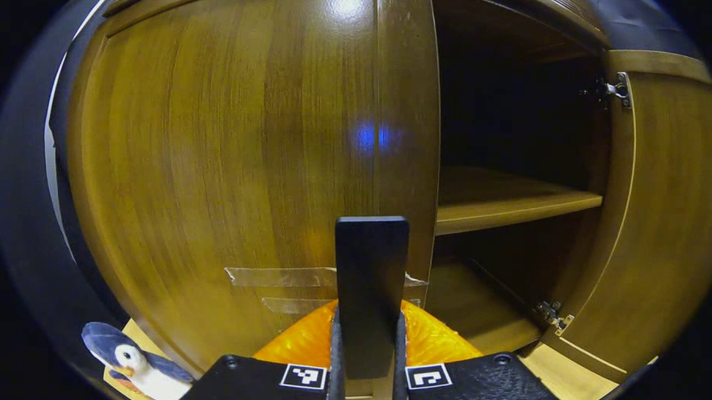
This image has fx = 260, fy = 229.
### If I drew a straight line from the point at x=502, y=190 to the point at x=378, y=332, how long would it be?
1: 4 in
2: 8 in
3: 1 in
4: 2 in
2

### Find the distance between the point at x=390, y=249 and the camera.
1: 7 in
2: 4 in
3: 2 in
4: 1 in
2

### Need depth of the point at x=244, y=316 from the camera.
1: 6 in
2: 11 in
1

